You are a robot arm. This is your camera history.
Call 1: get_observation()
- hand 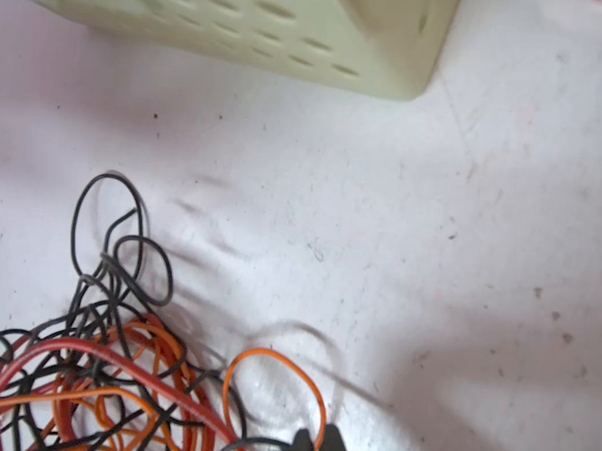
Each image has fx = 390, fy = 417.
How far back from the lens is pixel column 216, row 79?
15.4 cm.

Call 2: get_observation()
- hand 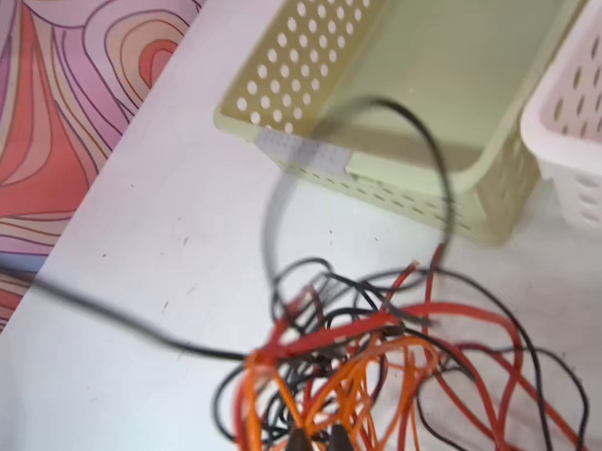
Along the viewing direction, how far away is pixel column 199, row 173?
43.2 cm.

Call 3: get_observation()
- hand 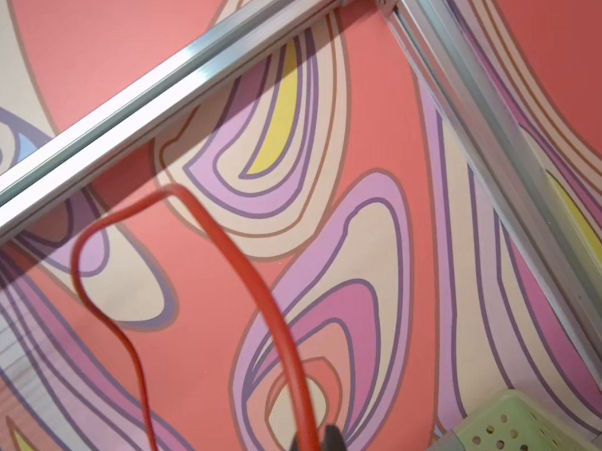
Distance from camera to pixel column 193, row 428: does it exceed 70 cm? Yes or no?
No.

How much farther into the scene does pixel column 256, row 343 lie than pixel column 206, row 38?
5.2 cm.

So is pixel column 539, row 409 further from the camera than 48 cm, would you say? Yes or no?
No.

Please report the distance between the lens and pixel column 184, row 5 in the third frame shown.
32.8 cm.

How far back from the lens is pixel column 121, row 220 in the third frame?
33.3 cm.

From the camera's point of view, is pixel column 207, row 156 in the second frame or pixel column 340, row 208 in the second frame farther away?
Pixel column 207, row 156 in the second frame.

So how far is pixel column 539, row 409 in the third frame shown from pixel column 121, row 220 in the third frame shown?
37.0 cm.

